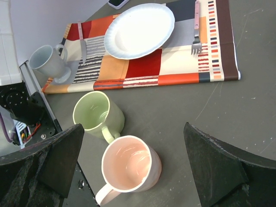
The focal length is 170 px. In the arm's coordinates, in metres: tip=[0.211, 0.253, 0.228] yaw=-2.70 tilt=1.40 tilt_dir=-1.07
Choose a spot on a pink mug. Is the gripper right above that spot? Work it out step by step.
Pink mug: pixel (129, 166)
Spot straight below the gripper: (171, 167)
Gap right in the image ≈ -0.083 m
Gap up in the image ≈ 0.005 m
Image right, in the arm's axes = (cos(yaw), sin(yaw)) = (cos(-2.70), sin(-2.70)) = (-0.904, -0.427)
Image up, in the arm's axes = (-sin(yaw), cos(yaw)) = (0.427, -0.904)
Move = gap right · image right + gap up · image up = -0.083 · (-0.904, -0.427) + 0.005 · (0.427, -0.904) = (0.077, 0.031) m
New position = tip + move = (0.211, 0.253) + (0.077, 0.031) = (0.288, 0.284) m
Distance to move = √(0.077² + 0.031²) = 0.083 m
Lined up (within 0.02 m)? 0.083 ≥ 0.02, so no
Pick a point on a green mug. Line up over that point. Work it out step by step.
Green mug: pixel (93, 113)
Spot straight below the gripper: (171, 167)
Gap right in the image ≈ -0.166 m
Gap up in the image ≈ 0.123 m
Image right, in the arm's axes = (cos(yaw), sin(yaw)) = (cos(-2.70), sin(-2.70)) = (-0.904, -0.427)
Image up, in the arm's axes = (-sin(yaw), cos(yaw)) = (0.427, -0.904)
Move = gap right · image right + gap up · image up = -0.166 · (-0.904, -0.427) + 0.123 · (0.427, -0.904) = (0.203, -0.040) m
New position = tip + move = (0.211, 0.253) + (0.203, -0.040) = (0.414, 0.213) m
Distance to move = √(0.203² + (-0.040)²) = 0.207 m
Already lined up (within 0.02 m)? 0.207 ≥ 0.02, so no
